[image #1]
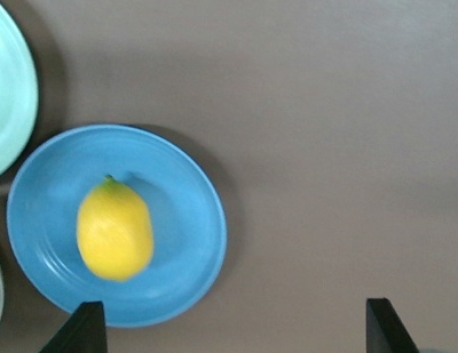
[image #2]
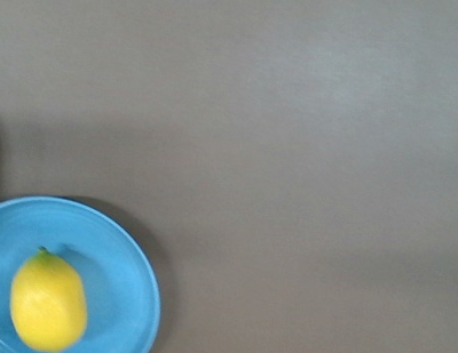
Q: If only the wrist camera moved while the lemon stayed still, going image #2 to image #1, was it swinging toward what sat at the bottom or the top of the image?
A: The bottom.
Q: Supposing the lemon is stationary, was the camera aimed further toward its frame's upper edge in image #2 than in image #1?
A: Yes.
